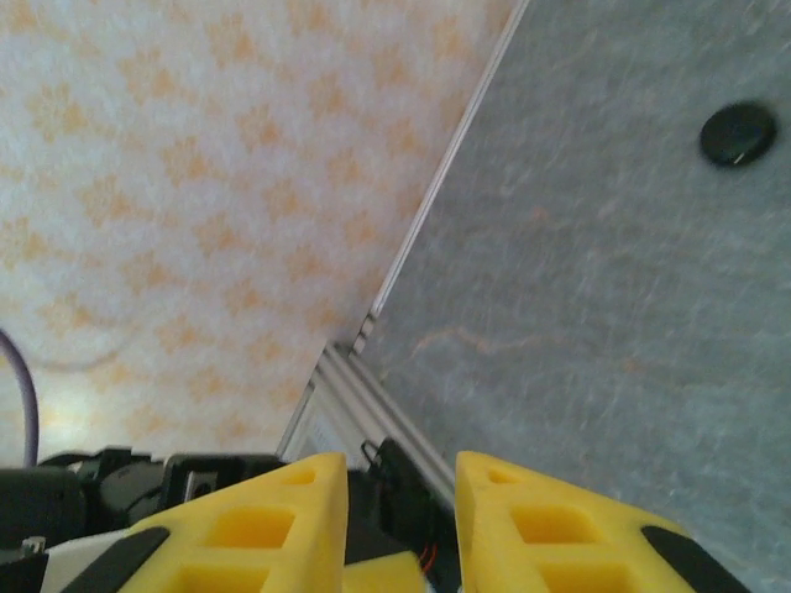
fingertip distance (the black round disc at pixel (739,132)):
0.390 meters
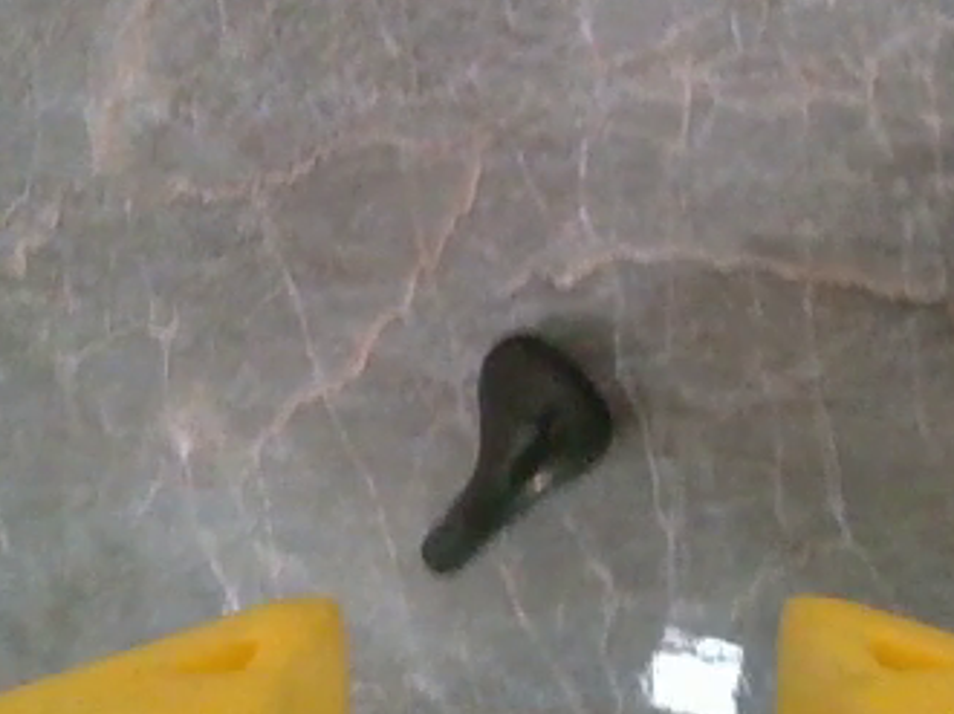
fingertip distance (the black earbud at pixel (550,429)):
0.028 meters
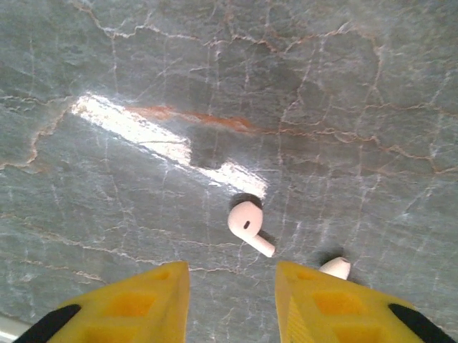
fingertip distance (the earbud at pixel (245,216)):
0.036 meters
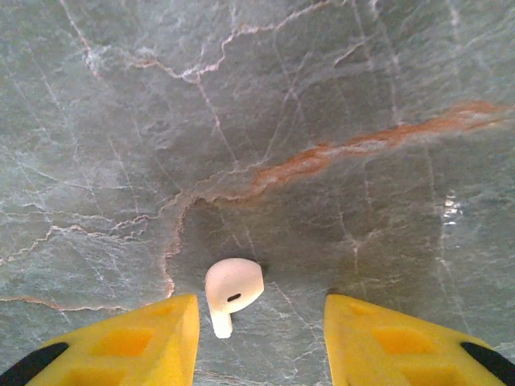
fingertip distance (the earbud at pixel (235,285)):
0.012 meters
